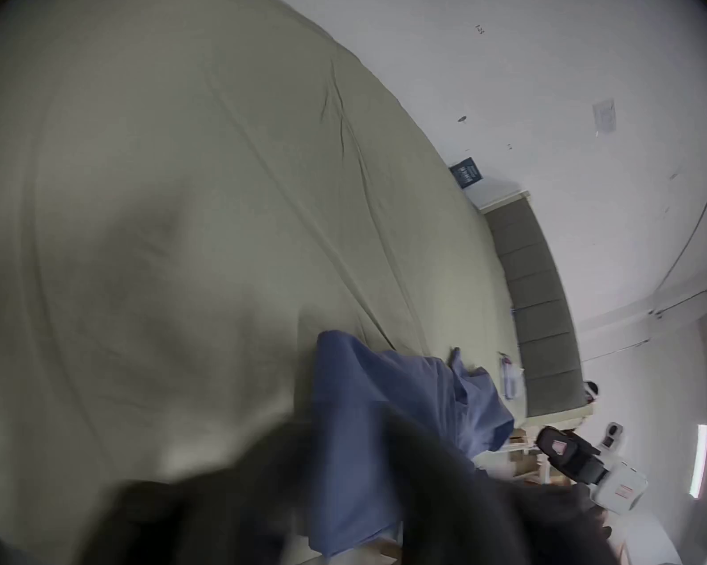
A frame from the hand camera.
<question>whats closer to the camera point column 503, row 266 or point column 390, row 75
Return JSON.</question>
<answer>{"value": "point column 390, row 75"}</answer>
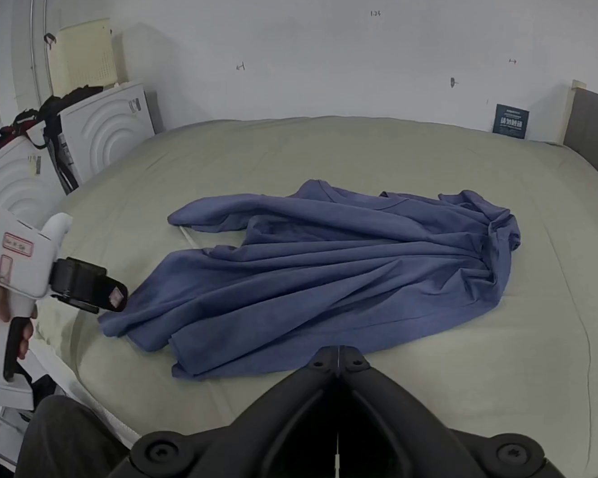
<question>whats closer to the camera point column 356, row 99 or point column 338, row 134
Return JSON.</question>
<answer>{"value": "point column 338, row 134"}</answer>
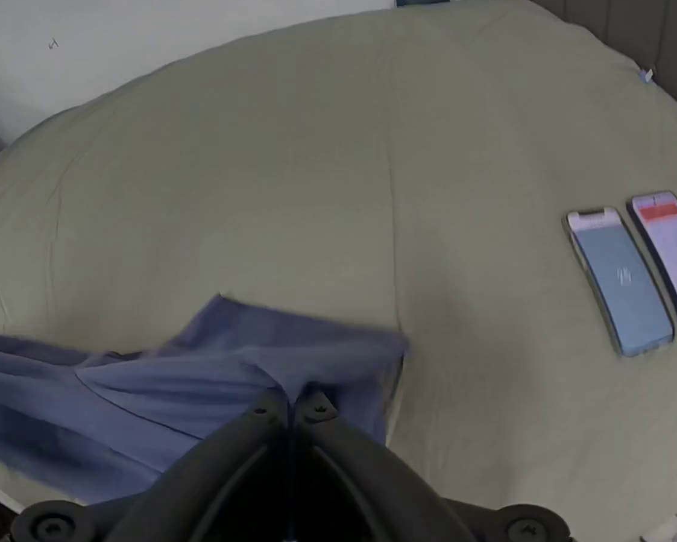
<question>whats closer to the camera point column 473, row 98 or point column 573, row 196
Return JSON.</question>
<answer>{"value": "point column 573, row 196"}</answer>
